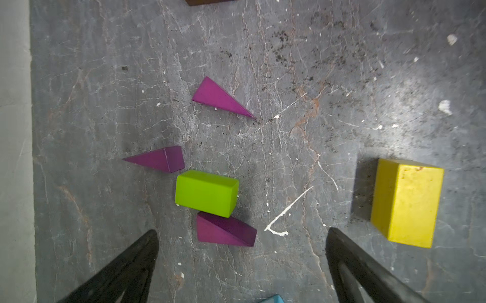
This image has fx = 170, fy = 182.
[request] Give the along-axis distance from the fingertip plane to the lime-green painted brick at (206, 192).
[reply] Roughly 2.7 inches
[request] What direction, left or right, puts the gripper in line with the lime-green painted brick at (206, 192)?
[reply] Left
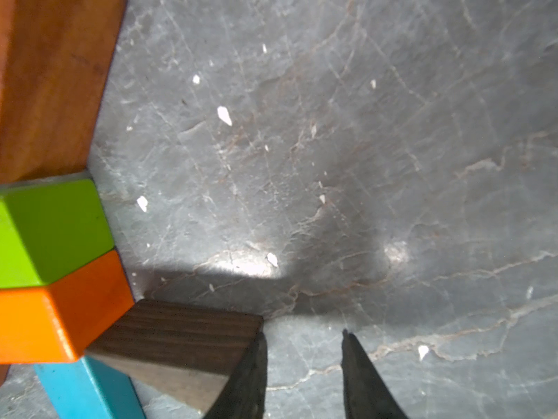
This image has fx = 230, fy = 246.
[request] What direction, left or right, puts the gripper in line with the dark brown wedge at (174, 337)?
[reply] Left
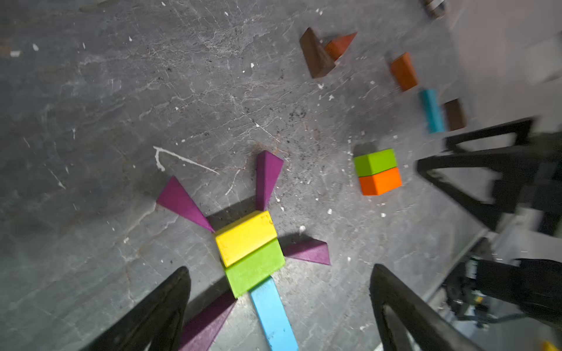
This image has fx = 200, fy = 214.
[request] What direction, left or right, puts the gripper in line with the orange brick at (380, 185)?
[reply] Right
